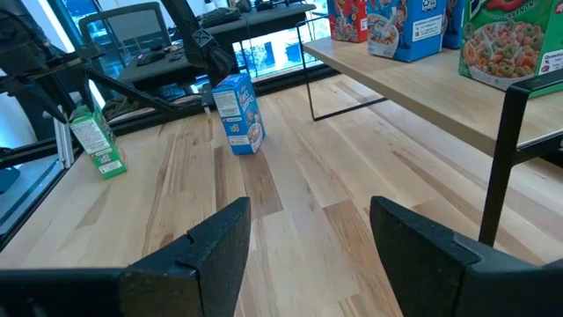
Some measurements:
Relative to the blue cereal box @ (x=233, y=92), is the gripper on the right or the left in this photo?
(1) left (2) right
(2)

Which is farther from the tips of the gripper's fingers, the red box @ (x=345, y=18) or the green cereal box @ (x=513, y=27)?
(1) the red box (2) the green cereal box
(1)

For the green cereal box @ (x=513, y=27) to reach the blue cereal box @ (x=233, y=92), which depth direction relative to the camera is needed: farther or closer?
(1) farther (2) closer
(1)

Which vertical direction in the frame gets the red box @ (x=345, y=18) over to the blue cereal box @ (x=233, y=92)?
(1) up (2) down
(2)

